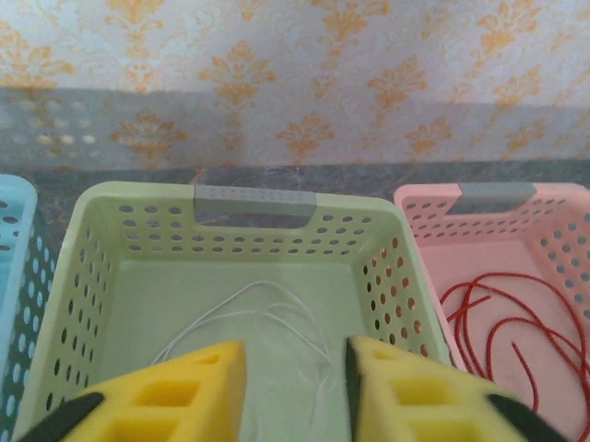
the spot at (377,154) distance from viewpoint	401 mm.
3D distance between the spot at (245,407) and the spot at (523,295)	279 mm.
the spot at (269,157)/the spot at (86,401) farther from lens	The spot at (269,157).
distance camera to the spot at (50,364)	164 mm.
closer to camera (the spot at (523,295) vs the spot at (312,28))	The spot at (312,28).
depth at the spot at (245,407)	240 mm.
